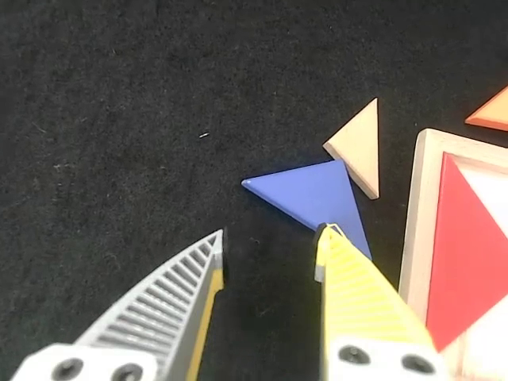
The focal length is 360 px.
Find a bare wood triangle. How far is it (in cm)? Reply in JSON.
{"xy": [358, 148], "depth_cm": 16.8}
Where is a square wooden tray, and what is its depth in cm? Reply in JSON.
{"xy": [417, 214], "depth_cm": 16.9}
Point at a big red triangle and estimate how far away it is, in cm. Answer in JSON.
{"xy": [467, 246], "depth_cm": 16.6}
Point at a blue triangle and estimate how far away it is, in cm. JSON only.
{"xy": [313, 195], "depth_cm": 16.0}
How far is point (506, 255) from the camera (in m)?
0.17
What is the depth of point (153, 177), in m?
0.16
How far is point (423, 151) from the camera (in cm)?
17.5
